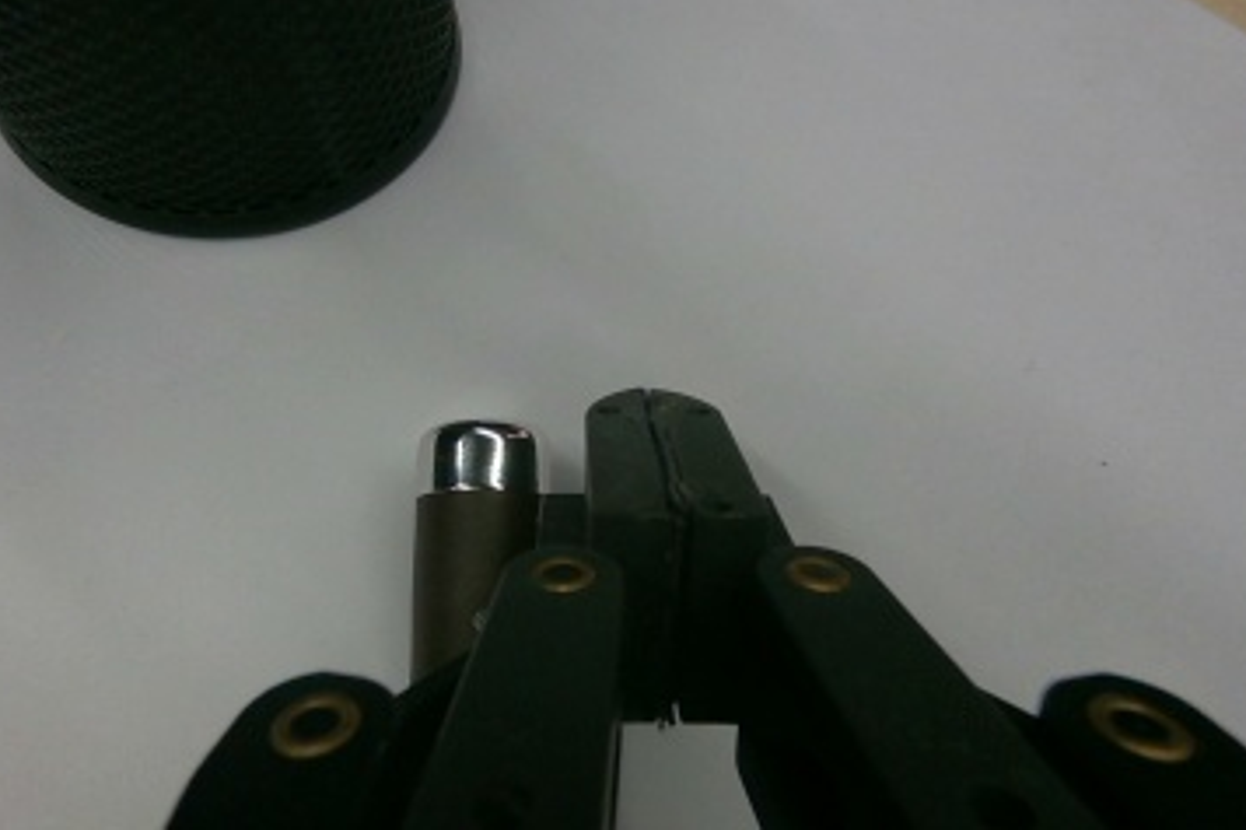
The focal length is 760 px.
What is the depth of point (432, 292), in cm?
13.2
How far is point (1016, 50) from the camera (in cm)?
16.5
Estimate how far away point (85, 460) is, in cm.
11.6
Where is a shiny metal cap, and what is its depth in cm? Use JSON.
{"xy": [477, 453], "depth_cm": 9.7}
